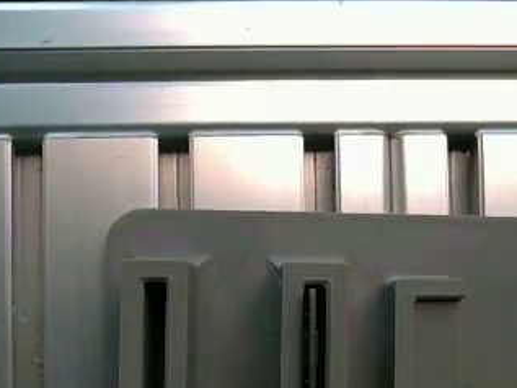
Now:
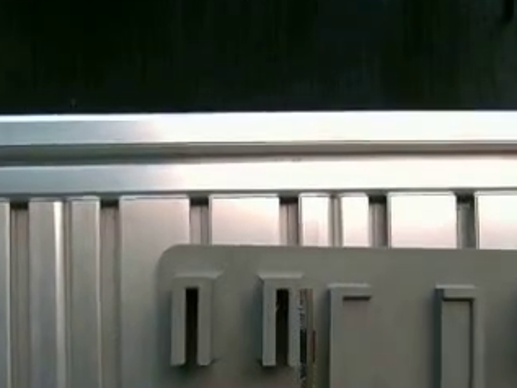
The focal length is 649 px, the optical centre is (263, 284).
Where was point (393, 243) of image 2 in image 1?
[489, 210]
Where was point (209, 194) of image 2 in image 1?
[190, 130]
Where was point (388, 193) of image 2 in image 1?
[480, 129]
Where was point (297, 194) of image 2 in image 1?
[333, 131]
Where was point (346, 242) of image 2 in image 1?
[412, 207]
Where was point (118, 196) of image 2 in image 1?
[41, 133]
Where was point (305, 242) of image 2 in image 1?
[346, 206]
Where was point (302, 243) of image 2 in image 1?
[341, 209]
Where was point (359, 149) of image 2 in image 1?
[432, 59]
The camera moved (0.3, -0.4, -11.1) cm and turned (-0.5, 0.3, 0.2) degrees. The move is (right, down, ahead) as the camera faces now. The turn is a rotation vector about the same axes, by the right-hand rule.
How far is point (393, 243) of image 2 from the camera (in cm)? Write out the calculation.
In image 1: (489, 210)
Lens distortion: small
With the camera's turn undone = (489, 210) rotated by (0.5, -0.3, -0.2) degrees = (485, 204)
Shift in x = 485 − 393 = 92 px
Pixels from centre = 485 − 263 = 222 px
Depth = (focal length × move right − pixels from centre × move ahead) / shift = (649 × 0.3 − 222 × (-11.1)) / 92 = (194.7 − (-2464.2)) / 92 = 2658.9 / 92 = 28.9 cm
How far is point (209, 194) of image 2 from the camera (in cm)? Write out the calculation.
In image 1: (190, 130)
Lens distortion: small
With the camera's turn undone = (190, 130) rotated by (0.5, -0.3, -0.2) degrees = (186, 124)
Shift in y = 124 − 194 = -70 px
Pixels from centre = 124 − 284 = -160 px
Depth = (focal length × move down − pixels from centre × move ahead) / shift = (649 × (-0.4) − (-160) × (-11.1)) / (-70) = (-259.6 − 1776) / (-70) = -2035.6 / (-70) = 29.1 cm
